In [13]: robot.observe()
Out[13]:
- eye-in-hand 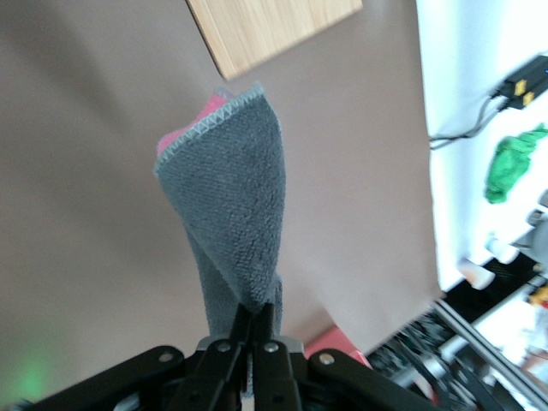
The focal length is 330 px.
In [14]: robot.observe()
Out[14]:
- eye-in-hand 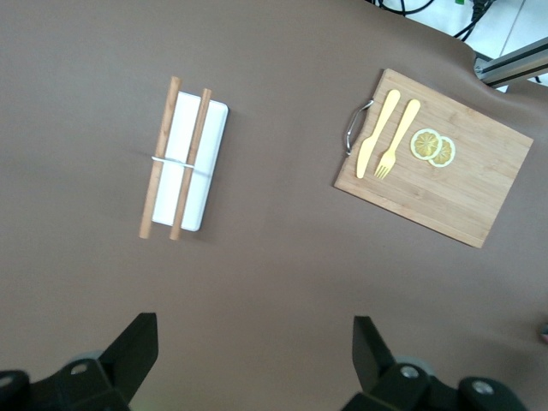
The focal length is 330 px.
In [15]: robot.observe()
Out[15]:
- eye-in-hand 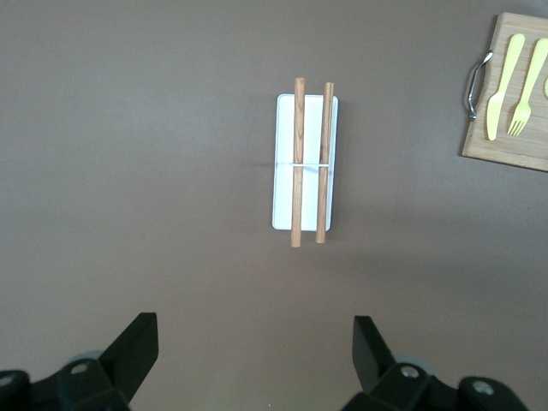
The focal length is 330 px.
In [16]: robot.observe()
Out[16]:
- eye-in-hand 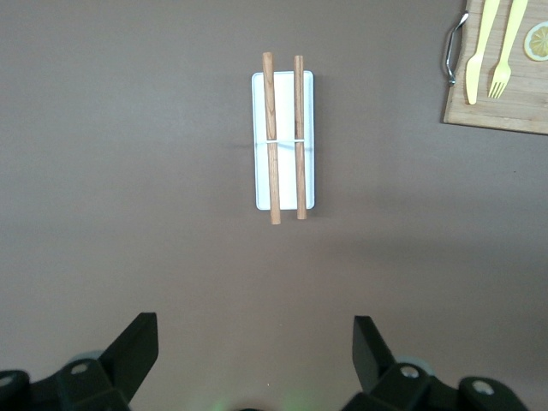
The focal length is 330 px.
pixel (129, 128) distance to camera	60.3 centimeters
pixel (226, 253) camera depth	63.7 centimeters
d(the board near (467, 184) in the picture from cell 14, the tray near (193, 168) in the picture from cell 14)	52.1 centimeters
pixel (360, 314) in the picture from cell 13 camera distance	99.4 centimeters
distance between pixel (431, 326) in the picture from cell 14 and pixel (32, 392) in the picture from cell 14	74.2 centimeters
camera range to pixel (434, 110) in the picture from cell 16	57.9 centimeters
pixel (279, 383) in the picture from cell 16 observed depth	67.9 centimeters
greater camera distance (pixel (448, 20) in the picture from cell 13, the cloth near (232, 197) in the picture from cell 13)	Pixel (448, 20) in the picture from cell 13
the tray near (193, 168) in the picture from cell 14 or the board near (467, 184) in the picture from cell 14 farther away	The board
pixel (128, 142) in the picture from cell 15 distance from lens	60.7 centimeters
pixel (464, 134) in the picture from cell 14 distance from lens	63.5 centimeters
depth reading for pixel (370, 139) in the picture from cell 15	59.4 centimeters
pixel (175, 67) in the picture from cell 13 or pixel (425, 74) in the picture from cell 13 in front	Pixel (175, 67) in the picture from cell 13
